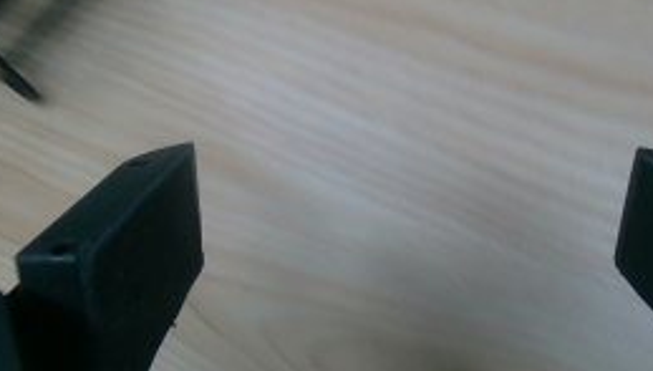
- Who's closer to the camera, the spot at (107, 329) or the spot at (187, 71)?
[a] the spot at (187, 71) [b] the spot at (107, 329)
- b
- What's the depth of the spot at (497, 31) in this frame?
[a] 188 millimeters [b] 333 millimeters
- a
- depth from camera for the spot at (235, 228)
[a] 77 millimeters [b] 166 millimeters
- b
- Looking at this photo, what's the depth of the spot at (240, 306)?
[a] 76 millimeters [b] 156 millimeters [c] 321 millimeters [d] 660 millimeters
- b
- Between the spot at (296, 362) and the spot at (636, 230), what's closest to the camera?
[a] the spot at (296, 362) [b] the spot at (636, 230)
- b
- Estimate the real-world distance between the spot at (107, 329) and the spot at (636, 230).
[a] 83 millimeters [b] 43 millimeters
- a
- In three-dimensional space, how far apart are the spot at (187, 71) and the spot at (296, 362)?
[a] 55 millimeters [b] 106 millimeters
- b
